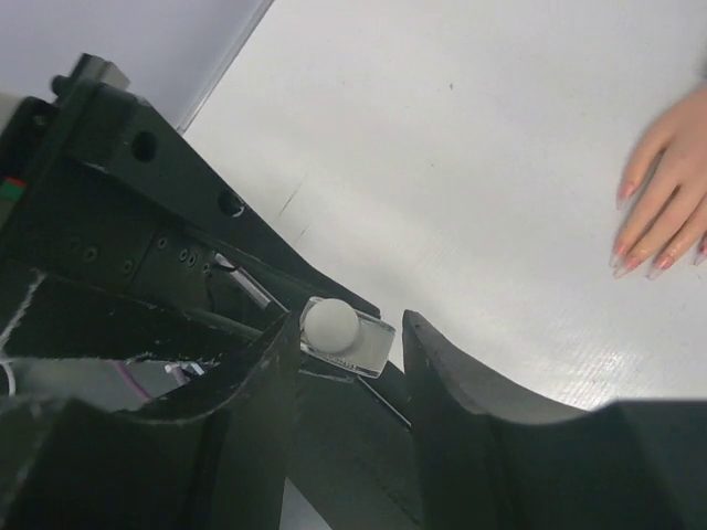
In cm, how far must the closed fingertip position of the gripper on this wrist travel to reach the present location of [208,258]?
7.0

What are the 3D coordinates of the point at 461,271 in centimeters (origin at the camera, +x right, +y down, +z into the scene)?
(10.5, 0.0, 42.5)

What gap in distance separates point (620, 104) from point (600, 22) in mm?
88

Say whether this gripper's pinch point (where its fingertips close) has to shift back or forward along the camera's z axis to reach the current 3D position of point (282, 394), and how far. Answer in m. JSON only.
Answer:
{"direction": "back", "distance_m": 0.045}

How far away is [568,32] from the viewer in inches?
16.67

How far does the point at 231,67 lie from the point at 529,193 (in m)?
0.429

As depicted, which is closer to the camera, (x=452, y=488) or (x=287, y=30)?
(x=452, y=488)

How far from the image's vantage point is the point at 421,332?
11.8 centimetres

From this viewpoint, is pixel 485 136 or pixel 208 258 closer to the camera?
pixel 208 258

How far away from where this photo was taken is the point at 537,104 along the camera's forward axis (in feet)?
1.390

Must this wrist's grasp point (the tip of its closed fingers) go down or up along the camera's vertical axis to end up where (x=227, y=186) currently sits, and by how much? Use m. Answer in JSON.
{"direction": "up", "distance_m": 0.044}

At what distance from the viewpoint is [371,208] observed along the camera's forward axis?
0.472 metres

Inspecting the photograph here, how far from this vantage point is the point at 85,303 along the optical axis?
0.108 m

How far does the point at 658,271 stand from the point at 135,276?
0.397 meters

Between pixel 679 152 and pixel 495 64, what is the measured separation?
19.5cm

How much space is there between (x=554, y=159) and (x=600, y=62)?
0.103 meters

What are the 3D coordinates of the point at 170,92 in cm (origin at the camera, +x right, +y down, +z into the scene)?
(-25.4, -24.6, 59.0)

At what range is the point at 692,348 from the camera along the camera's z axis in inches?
13.69

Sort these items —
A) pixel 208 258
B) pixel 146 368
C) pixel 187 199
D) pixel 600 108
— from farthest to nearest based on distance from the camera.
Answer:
pixel 146 368, pixel 600 108, pixel 208 258, pixel 187 199

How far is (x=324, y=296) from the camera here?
0.163m

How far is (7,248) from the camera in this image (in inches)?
3.91

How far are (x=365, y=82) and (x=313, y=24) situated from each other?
12.1 centimetres

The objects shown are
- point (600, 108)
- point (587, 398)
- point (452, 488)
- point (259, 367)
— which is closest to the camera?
point (452, 488)

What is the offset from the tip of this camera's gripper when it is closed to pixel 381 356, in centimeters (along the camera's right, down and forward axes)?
(1.1, 1.3, 0.5)

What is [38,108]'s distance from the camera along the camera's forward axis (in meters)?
0.107

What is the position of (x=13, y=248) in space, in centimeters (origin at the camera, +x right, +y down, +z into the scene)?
(-8.1, -0.5, 10.1)

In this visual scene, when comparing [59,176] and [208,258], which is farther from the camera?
[208,258]
